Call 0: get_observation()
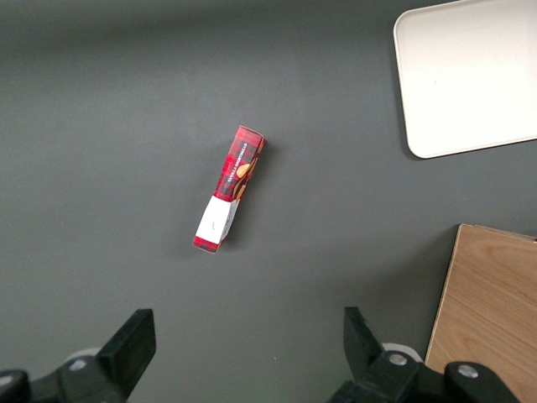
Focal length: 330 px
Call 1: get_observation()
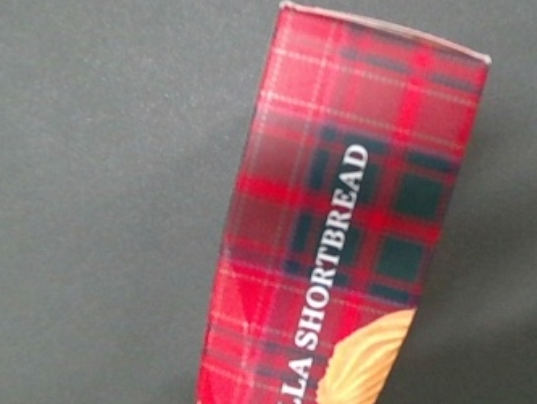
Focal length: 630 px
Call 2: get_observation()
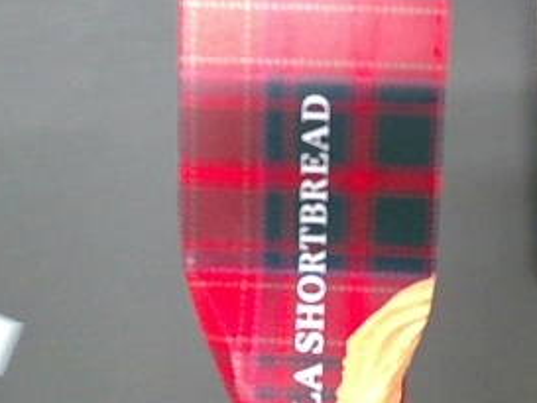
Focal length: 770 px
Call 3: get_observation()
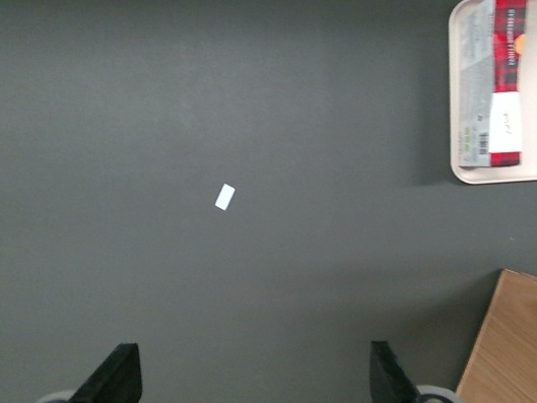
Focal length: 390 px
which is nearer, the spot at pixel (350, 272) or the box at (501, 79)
box at (501, 79)

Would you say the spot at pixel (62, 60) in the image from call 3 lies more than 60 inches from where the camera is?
No.

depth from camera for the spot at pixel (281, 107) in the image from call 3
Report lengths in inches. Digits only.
23.3

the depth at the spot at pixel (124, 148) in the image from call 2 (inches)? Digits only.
17.9

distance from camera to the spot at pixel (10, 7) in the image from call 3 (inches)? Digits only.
23.5

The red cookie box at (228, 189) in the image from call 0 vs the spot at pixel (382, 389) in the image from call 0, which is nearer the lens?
spot at pixel (382, 389) in the image from call 0

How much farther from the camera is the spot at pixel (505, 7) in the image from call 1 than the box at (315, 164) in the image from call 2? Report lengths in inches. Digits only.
3.4

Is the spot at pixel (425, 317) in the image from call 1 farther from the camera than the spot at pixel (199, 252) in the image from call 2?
Yes.

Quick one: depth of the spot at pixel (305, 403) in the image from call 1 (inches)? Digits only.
4.8

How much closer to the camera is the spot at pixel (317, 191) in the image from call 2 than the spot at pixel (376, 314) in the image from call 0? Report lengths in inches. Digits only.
21.0

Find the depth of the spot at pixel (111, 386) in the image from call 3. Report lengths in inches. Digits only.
4.8

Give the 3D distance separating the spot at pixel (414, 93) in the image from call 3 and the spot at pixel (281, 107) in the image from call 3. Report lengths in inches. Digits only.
7.8

